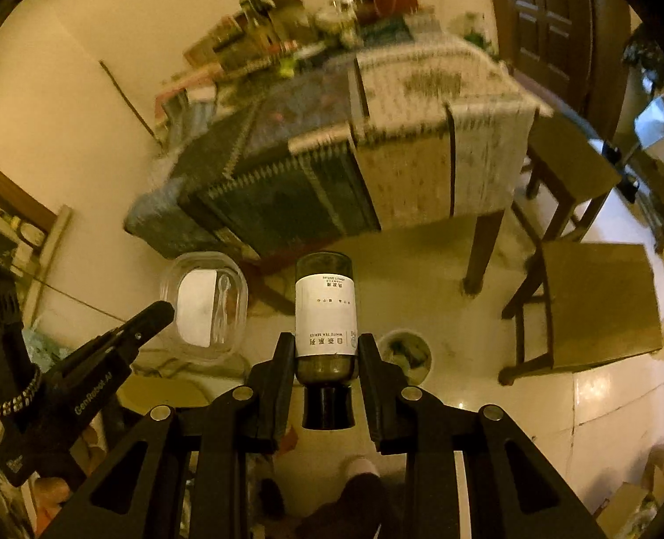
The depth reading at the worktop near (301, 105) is 36.6 centimetres.
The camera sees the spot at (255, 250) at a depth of 50.3 centimetres.
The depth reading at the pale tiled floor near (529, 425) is 56.2 centimetres.
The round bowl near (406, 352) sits 70.8 centimetres from the camera.
